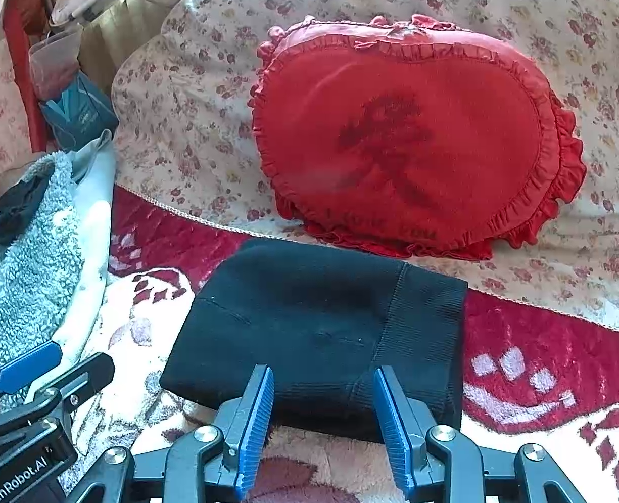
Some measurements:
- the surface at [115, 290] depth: 38.0 centimetres
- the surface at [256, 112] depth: 37.8 centimetres
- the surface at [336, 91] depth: 31.1 centimetres
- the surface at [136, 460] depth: 6.2 centimetres
